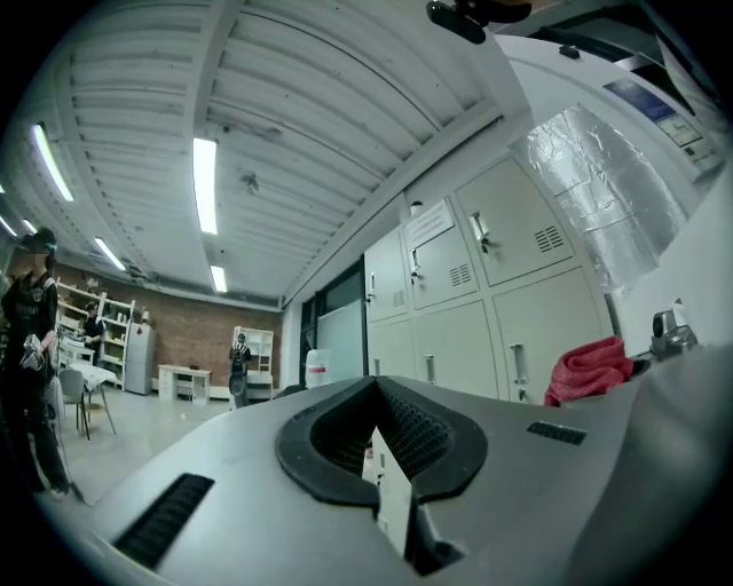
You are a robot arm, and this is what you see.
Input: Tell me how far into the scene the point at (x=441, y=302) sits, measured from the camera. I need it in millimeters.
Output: About 587 mm.
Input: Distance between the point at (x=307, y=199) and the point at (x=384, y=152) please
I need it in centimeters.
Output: approx 99.7 cm
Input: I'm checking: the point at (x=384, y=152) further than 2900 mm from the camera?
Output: Nope.
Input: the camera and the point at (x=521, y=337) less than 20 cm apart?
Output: Nope.
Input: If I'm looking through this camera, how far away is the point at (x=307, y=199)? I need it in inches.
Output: I'd estimate 71.0 in.
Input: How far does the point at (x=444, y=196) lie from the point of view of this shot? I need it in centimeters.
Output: Depth: 63.9 cm.
